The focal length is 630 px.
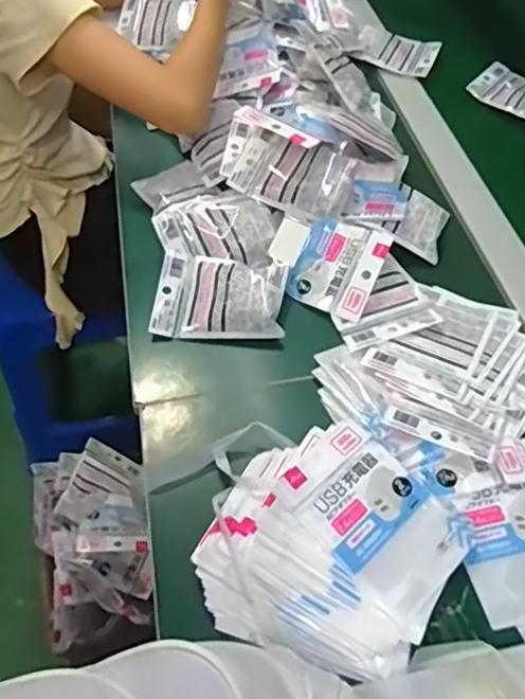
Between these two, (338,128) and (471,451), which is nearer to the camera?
(471,451)

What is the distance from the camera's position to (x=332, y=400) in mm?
604

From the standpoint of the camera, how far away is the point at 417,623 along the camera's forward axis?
477 millimetres

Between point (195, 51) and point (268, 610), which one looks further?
point (195, 51)

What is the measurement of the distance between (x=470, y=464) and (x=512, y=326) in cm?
17.0

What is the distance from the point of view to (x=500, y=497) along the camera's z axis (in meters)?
0.54

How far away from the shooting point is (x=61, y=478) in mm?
925

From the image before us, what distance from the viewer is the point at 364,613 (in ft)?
1.58

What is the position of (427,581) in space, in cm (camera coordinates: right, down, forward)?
(12.4, 17.4, 49.0)

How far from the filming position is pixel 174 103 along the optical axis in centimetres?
66.6

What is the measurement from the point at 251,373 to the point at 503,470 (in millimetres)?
650

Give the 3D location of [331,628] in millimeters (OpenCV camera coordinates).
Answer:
(51, 202, 478)

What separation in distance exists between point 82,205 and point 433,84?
0.55m

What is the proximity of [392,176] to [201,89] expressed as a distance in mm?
238

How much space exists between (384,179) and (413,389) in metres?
0.27

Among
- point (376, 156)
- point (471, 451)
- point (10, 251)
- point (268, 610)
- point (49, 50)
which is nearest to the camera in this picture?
point (268, 610)

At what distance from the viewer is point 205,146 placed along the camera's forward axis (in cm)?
76.0

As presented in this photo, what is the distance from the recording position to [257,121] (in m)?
0.65

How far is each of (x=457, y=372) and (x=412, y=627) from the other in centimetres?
22.9

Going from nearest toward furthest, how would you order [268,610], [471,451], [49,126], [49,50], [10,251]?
[268,610] < [471,451] < [49,50] < [49,126] < [10,251]

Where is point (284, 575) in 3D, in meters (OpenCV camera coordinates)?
(0.017, 0.168, 0.490)

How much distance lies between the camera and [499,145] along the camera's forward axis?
0.89 m

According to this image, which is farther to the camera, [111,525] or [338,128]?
[111,525]
